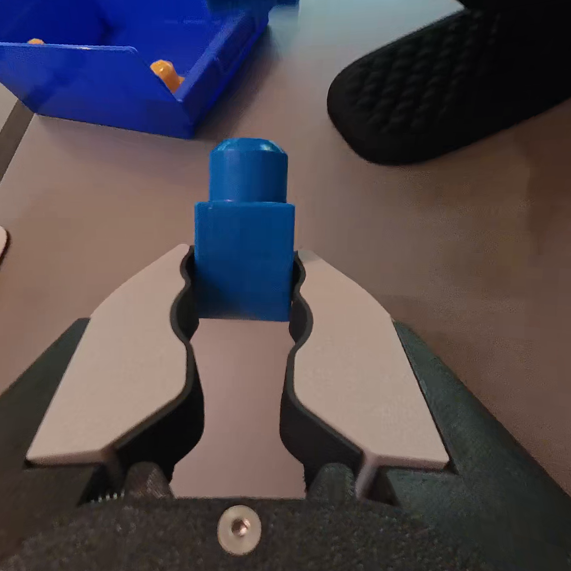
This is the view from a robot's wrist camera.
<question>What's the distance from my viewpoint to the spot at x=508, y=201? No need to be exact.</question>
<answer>26 cm</answer>
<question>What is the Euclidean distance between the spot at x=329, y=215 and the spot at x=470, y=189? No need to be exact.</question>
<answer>10 cm</answer>
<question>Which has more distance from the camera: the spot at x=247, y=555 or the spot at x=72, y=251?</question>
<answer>the spot at x=72, y=251</answer>
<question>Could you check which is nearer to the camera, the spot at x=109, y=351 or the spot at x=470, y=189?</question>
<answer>the spot at x=109, y=351</answer>
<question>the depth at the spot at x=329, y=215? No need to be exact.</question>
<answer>29 cm</answer>
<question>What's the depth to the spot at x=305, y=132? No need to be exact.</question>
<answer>33 cm</answer>
